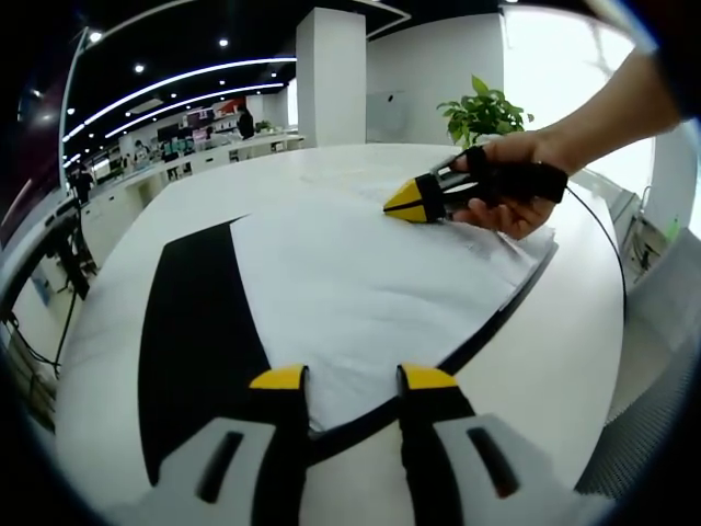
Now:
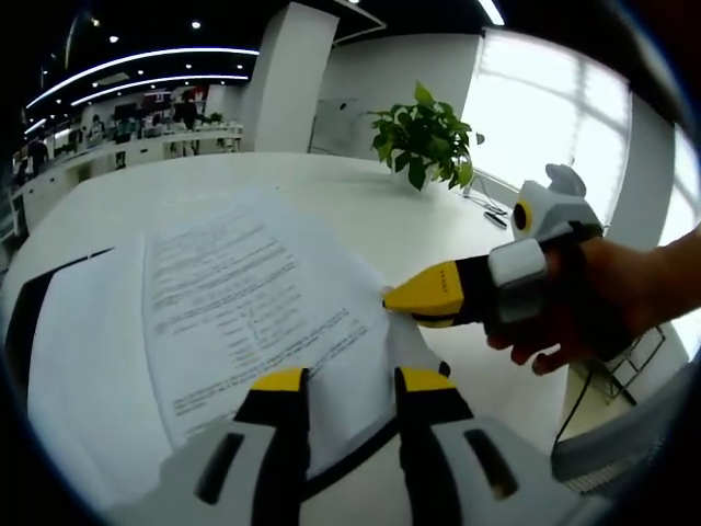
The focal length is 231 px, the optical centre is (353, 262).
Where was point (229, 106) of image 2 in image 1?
[270, 114]
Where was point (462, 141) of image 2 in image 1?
[517, 121]
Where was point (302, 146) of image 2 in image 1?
[361, 138]
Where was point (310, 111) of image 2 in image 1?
[361, 106]
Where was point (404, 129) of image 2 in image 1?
[476, 116]
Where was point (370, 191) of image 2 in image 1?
hidden
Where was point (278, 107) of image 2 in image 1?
[331, 106]
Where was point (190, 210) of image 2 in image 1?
[351, 179]
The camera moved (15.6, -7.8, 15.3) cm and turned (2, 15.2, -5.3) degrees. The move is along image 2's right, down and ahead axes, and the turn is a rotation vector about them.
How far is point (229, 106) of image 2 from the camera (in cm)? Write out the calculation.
Same point in image 1: (270, 114)
Lens distortion: too large to triangulate
Estimated depth: about 481.5 cm
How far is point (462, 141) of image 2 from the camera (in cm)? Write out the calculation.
Same point in image 1: (517, 121)
Lens distortion: too large to triangulate
Estimated depth: about 63.3 cm
